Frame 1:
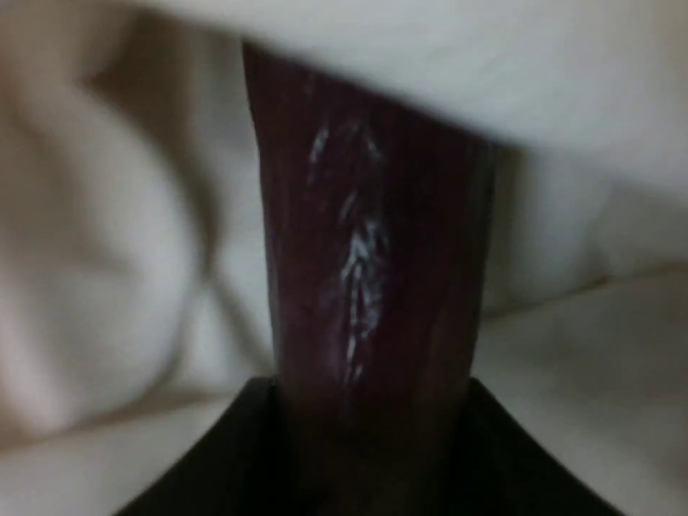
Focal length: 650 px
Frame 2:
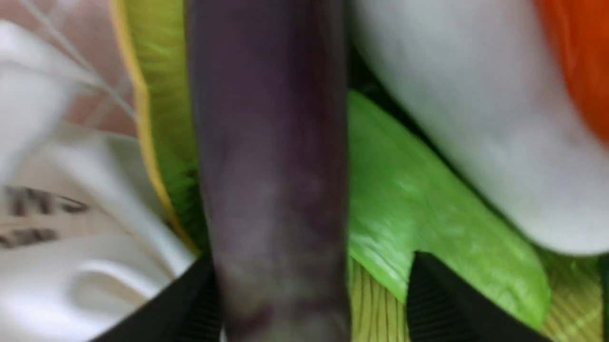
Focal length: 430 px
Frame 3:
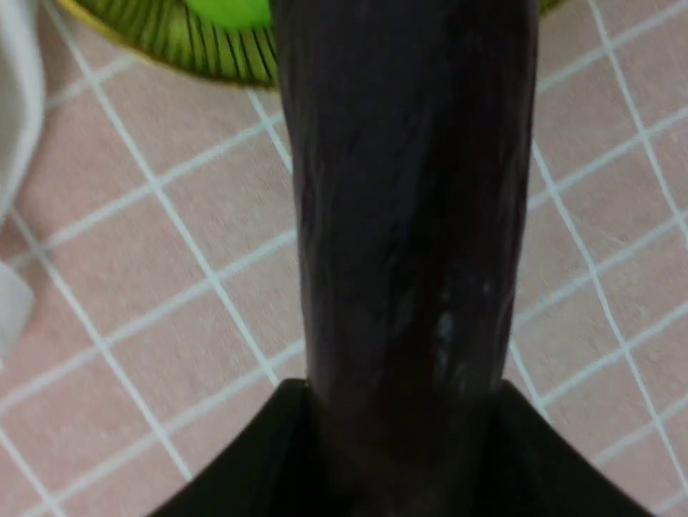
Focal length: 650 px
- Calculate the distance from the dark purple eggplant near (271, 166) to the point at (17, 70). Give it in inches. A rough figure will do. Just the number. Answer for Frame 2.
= 5
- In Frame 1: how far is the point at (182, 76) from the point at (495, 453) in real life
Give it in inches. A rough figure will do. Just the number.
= 4
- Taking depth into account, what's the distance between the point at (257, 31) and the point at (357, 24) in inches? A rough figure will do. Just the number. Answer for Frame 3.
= 6
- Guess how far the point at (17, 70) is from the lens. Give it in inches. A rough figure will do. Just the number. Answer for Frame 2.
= 6
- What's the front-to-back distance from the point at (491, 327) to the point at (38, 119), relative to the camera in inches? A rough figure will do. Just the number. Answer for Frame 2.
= 3
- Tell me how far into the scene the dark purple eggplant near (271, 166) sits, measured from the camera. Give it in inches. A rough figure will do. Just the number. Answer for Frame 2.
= 3
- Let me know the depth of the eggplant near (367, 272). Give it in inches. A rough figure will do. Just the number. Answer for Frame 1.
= 3
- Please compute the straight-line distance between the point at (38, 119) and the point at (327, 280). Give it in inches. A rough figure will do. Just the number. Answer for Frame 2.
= 5
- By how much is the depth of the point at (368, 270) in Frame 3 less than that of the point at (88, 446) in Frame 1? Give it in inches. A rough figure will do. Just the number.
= 2
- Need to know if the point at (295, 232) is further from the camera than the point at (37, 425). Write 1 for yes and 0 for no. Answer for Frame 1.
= 0
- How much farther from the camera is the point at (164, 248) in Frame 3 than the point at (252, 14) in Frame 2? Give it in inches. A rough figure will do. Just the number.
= 6
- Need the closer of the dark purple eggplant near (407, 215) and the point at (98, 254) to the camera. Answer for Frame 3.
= dark purple eggplant near (407, 215)
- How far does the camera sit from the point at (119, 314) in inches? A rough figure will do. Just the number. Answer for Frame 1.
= 5
